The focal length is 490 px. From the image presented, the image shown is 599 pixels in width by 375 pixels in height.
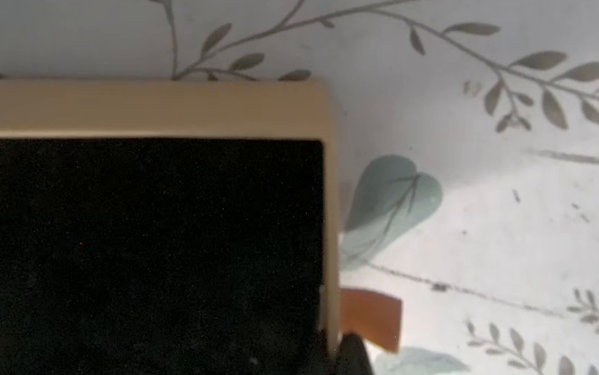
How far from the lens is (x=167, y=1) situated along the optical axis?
10.0 cm

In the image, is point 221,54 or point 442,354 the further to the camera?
point 442,354

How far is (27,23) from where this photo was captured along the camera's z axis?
10.5cm

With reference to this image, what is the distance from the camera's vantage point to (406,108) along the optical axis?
10.4cm

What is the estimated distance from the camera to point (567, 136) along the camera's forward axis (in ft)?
0.336

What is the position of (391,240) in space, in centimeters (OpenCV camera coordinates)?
(2.1, 1.0, 11.6)

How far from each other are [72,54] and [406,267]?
0.086 metres

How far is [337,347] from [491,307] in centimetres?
4.5

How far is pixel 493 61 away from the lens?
98 mm

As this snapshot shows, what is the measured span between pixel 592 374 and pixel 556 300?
2.1 centimetres

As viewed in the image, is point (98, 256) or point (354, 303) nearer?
point (98, 256)

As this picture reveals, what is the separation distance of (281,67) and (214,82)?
0.048 ft

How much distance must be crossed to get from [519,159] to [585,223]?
0.021 metres

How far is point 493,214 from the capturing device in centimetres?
11.1

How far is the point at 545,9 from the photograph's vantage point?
3.65 inches

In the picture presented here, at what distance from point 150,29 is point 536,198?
9.1 cm

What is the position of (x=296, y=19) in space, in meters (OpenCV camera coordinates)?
(-0.001, -0.033, 0.099)

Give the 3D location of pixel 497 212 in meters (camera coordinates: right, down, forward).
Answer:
(0.044, 0.005, 0.111)

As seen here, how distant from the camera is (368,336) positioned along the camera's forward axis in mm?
122

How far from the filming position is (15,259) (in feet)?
0.321
